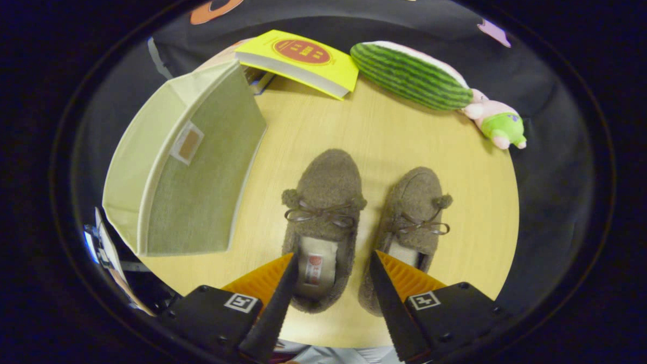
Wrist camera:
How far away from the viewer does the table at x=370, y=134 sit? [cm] 30.5
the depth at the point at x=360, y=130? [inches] 12.1
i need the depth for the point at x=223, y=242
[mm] 215
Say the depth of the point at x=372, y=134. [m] 0.305
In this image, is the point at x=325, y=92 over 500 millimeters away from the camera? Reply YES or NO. NO
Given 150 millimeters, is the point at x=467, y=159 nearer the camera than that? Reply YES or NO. NO
